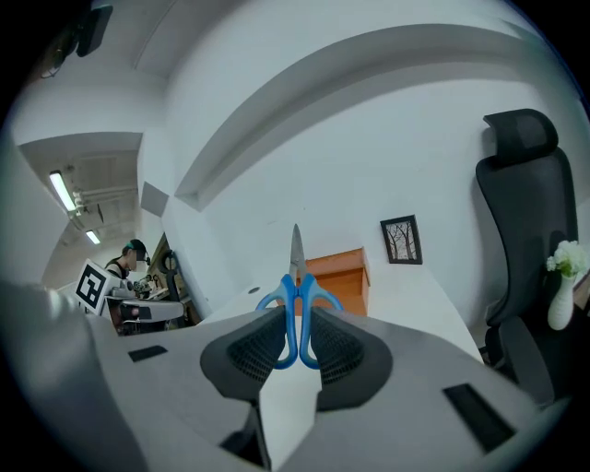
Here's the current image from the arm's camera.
Query: Looking at this photo, is the spot at (372, 211) or the spot at (264, 353) farther from where the picture was taken? Format: JSON
Result: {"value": "spot at (372, 211)"}
Query: Can the camera see the box right now? Format: JSON
Result: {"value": true}
